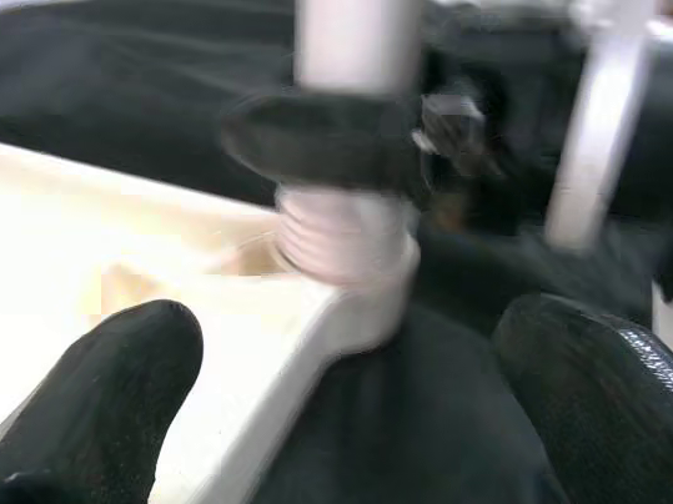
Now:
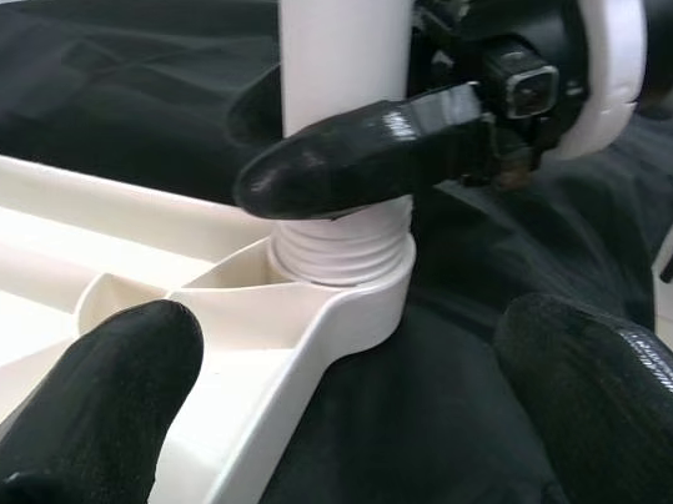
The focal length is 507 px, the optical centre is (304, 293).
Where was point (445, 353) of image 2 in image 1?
[447, 356]
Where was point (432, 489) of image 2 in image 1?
[431, 485]
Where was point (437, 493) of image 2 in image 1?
[435, 489]
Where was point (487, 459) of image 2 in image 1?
[485, 459]
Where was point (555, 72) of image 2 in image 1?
moved
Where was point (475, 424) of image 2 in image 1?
[474, 425]
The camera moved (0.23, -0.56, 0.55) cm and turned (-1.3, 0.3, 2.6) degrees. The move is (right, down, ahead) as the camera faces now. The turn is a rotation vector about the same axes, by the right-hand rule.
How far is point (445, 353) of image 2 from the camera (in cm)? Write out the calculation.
In image 1: (447, 356)
Lens distortion: small
Without the rotation = (447, 356) rotated by (1.3, -0.3, -2.6) degrees = (446, 338)
Shift in y = 338 - 353 = -15 px
Pixels from centre = 338 - 293 = 45 px
Depth = (focal length · move down - pixels from centre · move ahead) / shift = (507 · (-0.56) - 45 · 0.55) / (-15) = (-283.92 - 24.75) / (-15) = -308.67 / (-15) = 20.6 cm
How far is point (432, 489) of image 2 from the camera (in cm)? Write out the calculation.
In image 1: (431, 485)
Lens distortion: small
Without the rotation = (431, 485) rotated by (1.3, -0.3, -2.6) degrees = (435, 466)
Shift in y = 466 - 489 = -23 px
Pixels from centre = 466 - 293 = 173 px
Depth = (focal length · move down - pixels from centre · move ahead) / shift = (507 · (-0.56) - 173 · 0.55) / (-23) = (-283.92 - 95.15) / (-23) = -379.07 / (-23) = 16.5 cm
